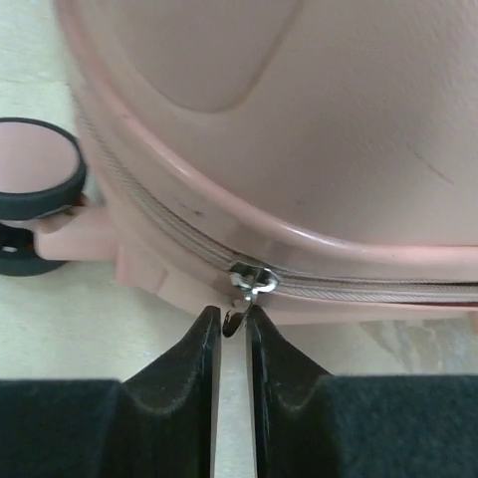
Input: Moving the black tyre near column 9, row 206 away from the photo's centre by pushing: which side is the pusher on, left or right?
[A] left [B] right
Output: [B]
Input: If the silver zip slider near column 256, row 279 rolls and bumps the black tyre, does the black tyre get pushed right or left as the camera sees it?
[A] left [B] right
Output: [A]
Input: If pixel rows were numbered from the bottom of the photo upward, which of the silver zip slider or the wheel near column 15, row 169 would sit on a lower-numbered row?
[A] the silver zip slider [B] the wheel
Output: [A]
Input: Someone directly behind the camera, looking where it looks, wants to face the wheel. Should they turn left or right?
[A] left [B] right
Output: [A]
Input: If this photo were printed and then turned round through a full circle, which side would the wheel be on, left or right?
[A] right [B] left
Output: [B]
